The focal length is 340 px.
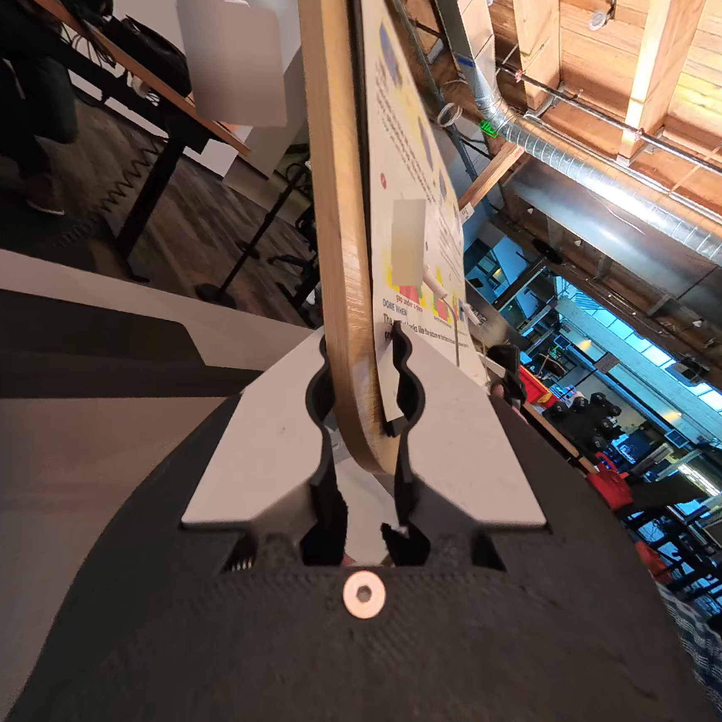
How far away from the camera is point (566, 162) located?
3.598m

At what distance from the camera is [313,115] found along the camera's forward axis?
11.3 centimetres

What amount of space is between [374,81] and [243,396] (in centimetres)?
13.9

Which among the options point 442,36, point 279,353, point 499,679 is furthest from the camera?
point 442,36

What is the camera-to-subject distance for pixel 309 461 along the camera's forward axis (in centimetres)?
7.4

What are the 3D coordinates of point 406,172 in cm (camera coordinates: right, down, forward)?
(2.4, -10.0, 18.0)

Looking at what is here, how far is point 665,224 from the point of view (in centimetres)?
314.3

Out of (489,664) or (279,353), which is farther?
(279,353)

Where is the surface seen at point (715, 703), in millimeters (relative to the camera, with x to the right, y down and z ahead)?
(303, 293, 281)

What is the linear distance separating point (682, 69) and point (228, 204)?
4371mm

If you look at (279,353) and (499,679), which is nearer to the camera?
(499,679)

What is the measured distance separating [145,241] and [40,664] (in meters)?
2.389

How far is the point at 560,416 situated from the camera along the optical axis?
1.822 meters

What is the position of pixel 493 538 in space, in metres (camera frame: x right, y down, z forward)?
(0.024, 0.032, 0.060)

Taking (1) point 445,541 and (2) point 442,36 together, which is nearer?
(1) point 445,541

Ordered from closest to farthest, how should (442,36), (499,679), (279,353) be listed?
(499,679)
(279,353)
(442,36)

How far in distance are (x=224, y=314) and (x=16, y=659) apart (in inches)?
15.83

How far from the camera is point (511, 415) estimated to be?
0.282ft

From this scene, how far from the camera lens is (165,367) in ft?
1.120

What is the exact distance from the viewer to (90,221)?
1.749 metres

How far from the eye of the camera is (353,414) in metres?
0.116

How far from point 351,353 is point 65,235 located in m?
2.011

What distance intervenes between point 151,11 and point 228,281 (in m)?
2.948
